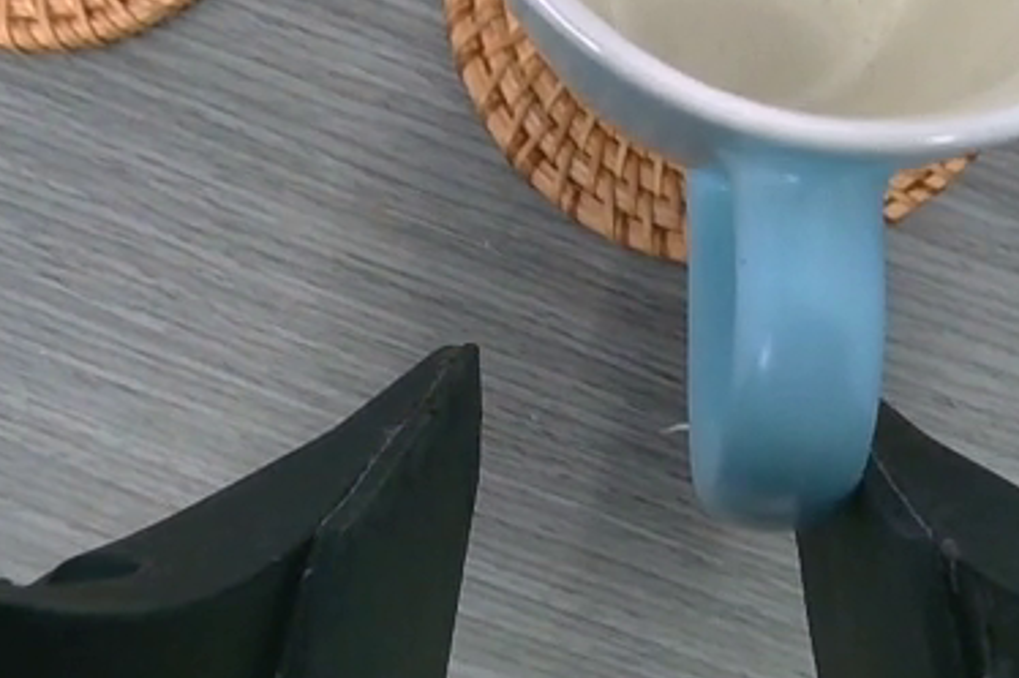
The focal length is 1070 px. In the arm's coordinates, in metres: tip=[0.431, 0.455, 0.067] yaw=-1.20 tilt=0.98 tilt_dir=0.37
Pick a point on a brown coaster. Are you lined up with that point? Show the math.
Brown coaster: at (608, 181)
Going straight down, the gripper lands at: (632, 370)
Error right in the image ≈ -0.004 m
Error up in the image ≈ 0.033 m
Image right, in the arm's axes = (cos(yaw), sin(yaw)) = (cos(-1.20), sin(-1.20)) = (0.362, -0.932)
Image up, in the arm's axes = (-sin(yaw), cos(yaw)) = (0.932, 0.362)
Move = error right * image right + error up * image up = -0.004 * (0.362, -0.932) + 0.033 * (0.932, 0.362) = (0.029, 0.016) m
Target = tip + move = (0.431, 0.455) + (0.029, 0.016) = (0.460, 0.471) m
Distance to move = sqrt(0.029^2 + 0.016^2) = 0.033 m
Lined up (within 0.02 m)? 0.033 >= 0.02, so no
